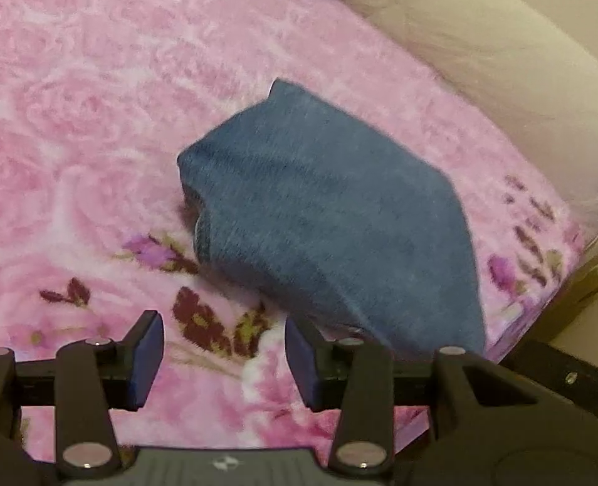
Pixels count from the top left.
1. So how far away from us is the surface at [140, 460] in this picture?
6.2 centimetres
2. Please tell me the depth of the surface at [273, 114] as seen from the camera.
40.6 centimetres
3. Is distance camera to the surface at [427, 303] smaller than 70 centimetres?
Yes
4. Depth comparison between the surface at [271, 393] and the surface at [291, 480]: which is farther?
The surface at [271, 393]
5. Which of these is closer to the viewer: the surface at [440, 182] or the surface at [506, 27]?
The surface at [440, 182]
